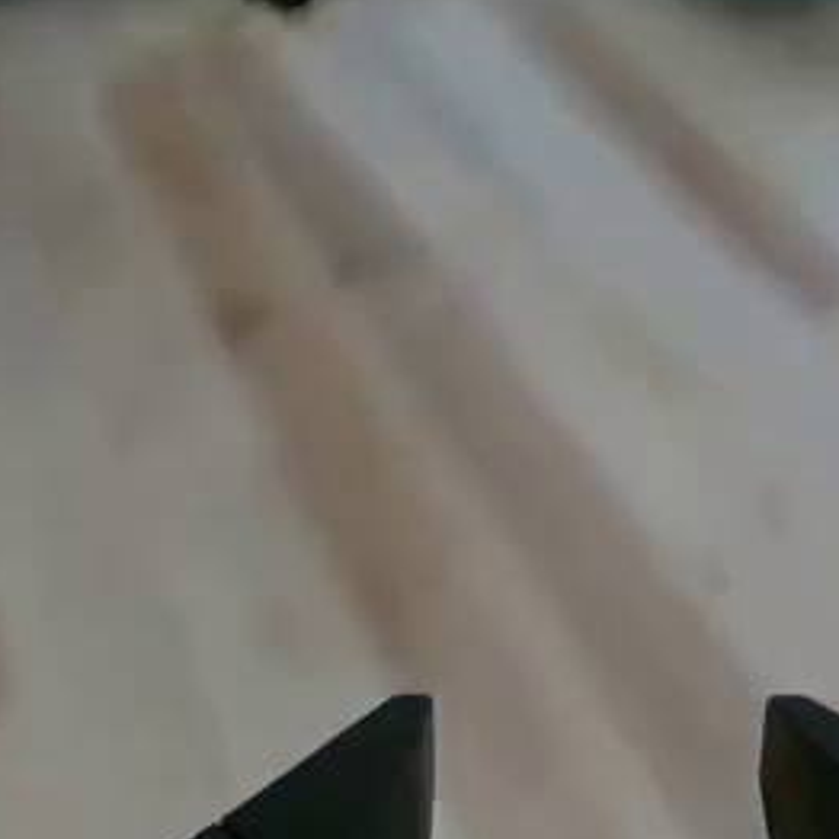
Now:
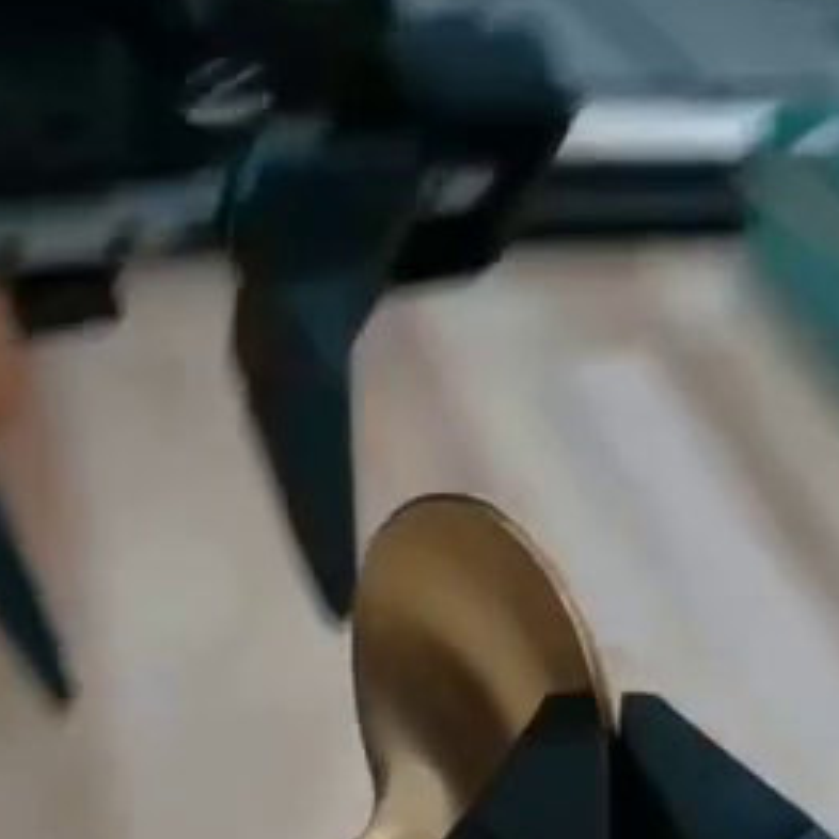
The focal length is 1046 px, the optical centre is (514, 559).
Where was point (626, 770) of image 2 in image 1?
on the gripper
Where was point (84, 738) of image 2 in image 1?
out of view
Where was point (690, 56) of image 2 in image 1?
out of view
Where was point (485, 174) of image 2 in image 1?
out of view
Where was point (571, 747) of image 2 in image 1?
on the gripper
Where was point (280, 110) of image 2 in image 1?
out of view
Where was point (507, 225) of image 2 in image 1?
moved
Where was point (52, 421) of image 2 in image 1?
out of view
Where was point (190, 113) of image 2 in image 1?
out of view
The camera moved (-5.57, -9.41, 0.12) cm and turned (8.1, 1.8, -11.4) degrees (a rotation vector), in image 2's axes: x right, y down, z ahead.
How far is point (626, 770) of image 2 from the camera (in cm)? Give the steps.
In image 1: it moves with the camera, so can't triangulate
Depth: about 8.8 cm
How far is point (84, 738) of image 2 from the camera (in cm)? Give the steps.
In image 1: out of view, so can't triangulate
Depth: about 32.2 cm
